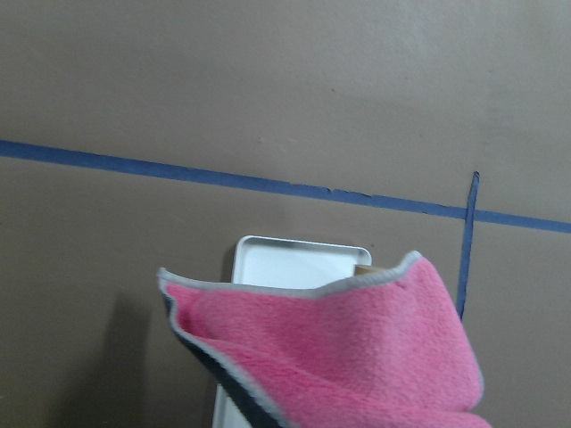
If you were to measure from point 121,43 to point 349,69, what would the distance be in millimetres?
167

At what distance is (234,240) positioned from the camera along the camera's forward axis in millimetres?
302

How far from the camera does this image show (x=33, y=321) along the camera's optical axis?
0.264 metres

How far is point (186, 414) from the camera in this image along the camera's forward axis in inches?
11.51

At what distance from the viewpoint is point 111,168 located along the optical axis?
10.89 inches

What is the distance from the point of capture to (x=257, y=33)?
305 millimetres

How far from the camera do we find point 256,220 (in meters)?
0.306

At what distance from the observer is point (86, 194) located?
0.893ft

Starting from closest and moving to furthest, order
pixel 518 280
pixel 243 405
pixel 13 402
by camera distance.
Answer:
pixel 243 405 < pixel 13 402 < pixel 518 280

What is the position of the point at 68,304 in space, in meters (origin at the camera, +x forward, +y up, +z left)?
(0.270, -0.057, 0.142)

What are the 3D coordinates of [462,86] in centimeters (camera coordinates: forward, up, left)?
(35.9, 11.2, -15.3)

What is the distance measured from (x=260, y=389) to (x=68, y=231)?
6.92 inches

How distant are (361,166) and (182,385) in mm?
211

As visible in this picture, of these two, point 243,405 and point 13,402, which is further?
point 13,402

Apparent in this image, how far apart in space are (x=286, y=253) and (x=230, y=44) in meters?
0.158

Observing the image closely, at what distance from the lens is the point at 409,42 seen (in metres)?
0.343

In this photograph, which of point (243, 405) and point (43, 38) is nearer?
point (243, 405)

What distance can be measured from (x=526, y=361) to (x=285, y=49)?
0.351 metres

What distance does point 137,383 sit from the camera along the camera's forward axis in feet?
0.928

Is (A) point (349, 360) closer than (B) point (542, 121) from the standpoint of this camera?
Yes

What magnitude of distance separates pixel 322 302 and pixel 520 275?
27.1cm

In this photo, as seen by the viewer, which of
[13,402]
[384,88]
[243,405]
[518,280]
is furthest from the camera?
[518,280]

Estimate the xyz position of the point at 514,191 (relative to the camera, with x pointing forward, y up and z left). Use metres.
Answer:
(0.377, 0.023, -0.208)
